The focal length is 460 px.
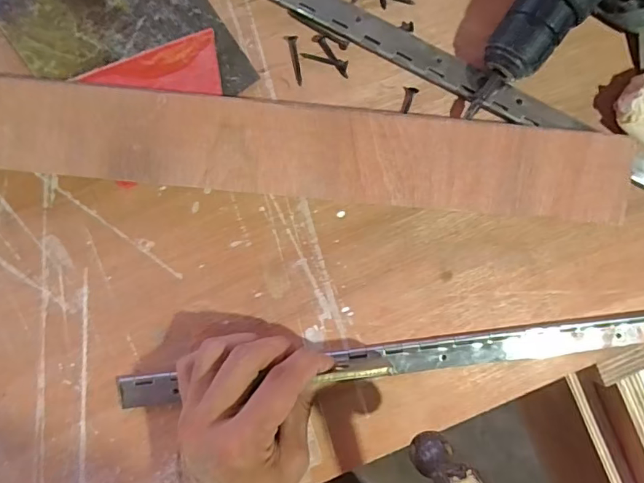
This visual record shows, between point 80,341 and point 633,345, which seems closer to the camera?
point 80,341

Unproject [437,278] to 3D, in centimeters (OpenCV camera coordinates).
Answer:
(8.2, 2.6, 33.9)

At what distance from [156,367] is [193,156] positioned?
152 mm

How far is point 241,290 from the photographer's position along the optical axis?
0.326m

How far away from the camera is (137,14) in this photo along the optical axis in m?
0.306

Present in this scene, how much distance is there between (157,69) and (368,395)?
27.3cm

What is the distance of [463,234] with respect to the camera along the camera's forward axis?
0.340 metres

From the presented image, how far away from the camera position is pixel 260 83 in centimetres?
32.4

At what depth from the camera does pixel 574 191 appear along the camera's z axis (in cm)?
32.5

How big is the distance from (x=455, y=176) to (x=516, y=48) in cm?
9.0

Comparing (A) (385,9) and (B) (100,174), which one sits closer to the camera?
(B) (100,174)

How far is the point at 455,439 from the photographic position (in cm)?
120.1

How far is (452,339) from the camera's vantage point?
338 millimetres

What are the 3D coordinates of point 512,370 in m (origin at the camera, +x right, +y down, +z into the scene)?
(0.137, 0.093, 0.344)

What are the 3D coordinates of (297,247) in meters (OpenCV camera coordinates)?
(-0.018, 0.005, 0.330)

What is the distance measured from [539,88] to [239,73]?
21.6cm

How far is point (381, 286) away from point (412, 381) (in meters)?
0.073

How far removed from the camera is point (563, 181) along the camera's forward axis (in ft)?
1.062

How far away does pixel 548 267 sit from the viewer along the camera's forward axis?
0.349 meters

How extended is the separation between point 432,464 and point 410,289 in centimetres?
11.6

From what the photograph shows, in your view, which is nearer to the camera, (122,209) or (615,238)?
(122,209)
